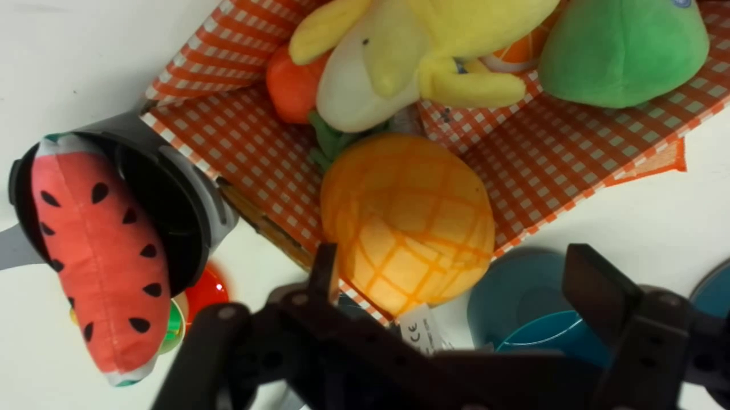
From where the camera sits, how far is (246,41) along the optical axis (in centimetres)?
20.5

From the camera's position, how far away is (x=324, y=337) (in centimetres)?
9.4

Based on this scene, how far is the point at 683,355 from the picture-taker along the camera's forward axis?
0.09 metres

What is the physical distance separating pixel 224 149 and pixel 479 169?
0.16m

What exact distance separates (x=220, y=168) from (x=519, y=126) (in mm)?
186

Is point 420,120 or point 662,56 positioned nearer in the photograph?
point 662,56

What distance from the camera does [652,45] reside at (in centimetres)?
17.7

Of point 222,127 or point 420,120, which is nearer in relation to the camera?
point 222,127

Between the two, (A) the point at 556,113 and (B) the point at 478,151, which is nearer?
(A) the point at 556,113

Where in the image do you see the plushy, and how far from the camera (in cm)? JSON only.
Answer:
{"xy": [479, 23], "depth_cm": 17.3}

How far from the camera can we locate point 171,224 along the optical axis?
0.26 metres

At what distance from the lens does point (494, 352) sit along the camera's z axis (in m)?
0.10

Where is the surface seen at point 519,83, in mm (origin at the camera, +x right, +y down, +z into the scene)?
(67, -54, 183)

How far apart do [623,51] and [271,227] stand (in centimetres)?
17.6

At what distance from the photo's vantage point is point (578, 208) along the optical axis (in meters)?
0.32

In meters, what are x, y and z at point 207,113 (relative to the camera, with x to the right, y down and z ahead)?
(-0.085, -0.050, 0.224)

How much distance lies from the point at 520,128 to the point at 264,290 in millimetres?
243

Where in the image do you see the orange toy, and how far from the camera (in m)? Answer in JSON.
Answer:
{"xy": [410, 222], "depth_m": 0.178}

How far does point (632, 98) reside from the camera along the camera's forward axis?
200 mm
